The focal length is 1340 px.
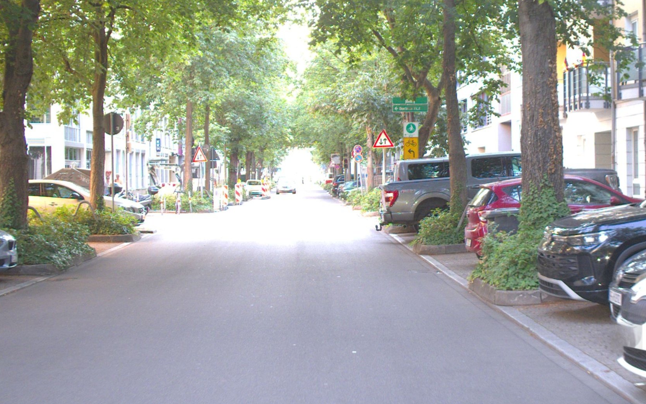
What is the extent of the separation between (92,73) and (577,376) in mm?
26207

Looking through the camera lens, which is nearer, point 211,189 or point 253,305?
point 253,305

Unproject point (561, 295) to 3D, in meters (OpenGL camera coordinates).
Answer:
(2.48, -0.96, -13.85)

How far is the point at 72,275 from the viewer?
22774 millimetres

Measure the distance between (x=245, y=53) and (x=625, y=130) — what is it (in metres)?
25.4

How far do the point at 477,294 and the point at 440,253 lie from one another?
852 centimetres

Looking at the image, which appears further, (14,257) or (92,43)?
(92,43)

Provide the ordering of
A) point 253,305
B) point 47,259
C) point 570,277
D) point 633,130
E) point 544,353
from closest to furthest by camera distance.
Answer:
point 544,353 → point 570,277 → point 253,305 → point 47,259 → point 633,130

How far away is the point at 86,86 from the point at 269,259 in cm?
881

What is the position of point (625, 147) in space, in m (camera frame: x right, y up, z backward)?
(8.63, 1.54, -38.05)

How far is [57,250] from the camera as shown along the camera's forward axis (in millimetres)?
23295

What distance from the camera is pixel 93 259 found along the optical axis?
2553cm

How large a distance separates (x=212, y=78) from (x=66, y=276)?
118 feet

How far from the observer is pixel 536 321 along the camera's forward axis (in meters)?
14.3

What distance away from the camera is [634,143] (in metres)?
37.4

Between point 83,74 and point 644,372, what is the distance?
29.8 m

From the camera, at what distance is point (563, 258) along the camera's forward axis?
1449 centimetres

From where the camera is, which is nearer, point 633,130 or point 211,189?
point 633,130

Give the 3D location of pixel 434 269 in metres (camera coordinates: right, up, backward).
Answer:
(1.90, -1.14, -22.78)

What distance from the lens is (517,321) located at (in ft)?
47.9

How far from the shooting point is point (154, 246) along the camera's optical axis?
101 ft

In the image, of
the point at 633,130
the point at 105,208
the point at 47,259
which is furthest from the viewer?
the point at 633,130

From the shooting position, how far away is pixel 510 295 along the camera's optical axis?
15.9 meters
